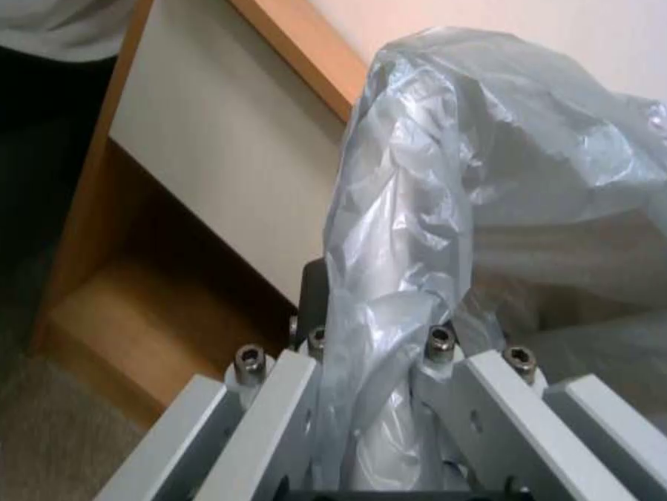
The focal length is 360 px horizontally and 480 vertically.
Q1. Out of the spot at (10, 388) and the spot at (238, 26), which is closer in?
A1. The spot at (238, 26) is nearer.

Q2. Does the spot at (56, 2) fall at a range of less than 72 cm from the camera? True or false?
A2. true

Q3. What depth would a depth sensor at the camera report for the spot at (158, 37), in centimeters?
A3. I'd say 30.4 cm.

